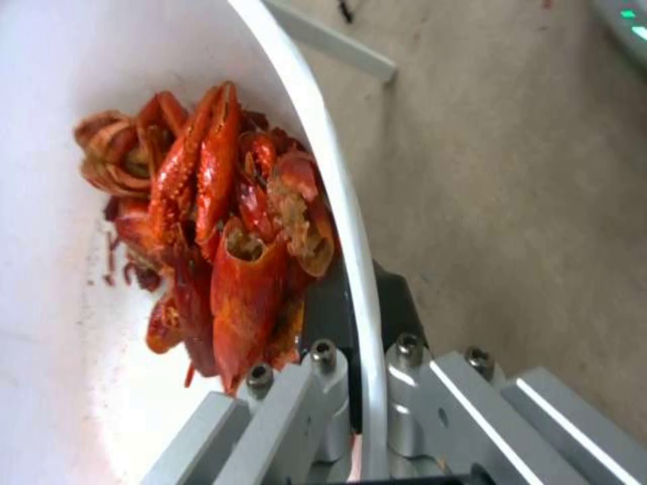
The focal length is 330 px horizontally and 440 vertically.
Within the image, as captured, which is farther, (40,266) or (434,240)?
(434,240)

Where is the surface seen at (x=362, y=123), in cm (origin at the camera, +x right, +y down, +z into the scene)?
(16.5, -37.6, 138.3)

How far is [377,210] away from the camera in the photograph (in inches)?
51.89

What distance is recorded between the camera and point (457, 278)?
1.08 metres

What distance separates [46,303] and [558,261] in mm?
1050

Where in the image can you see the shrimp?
[215,229]

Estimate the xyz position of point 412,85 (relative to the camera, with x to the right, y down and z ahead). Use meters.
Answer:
(0.330, -0.436, 1.215)

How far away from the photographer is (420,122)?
1.18 meters

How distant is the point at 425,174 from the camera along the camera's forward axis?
116.7 centimetres

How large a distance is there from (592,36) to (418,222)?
23.56 inches

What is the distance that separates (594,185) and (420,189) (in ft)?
1.62

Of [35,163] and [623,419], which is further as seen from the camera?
[623,419]

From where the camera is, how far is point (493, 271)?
1002 millimetres

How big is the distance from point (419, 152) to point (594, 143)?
50.1cm

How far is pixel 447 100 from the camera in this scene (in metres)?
1.11

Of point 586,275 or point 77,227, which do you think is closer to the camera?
point 77,227

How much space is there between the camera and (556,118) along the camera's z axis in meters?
0.88

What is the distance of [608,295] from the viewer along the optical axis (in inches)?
31.65
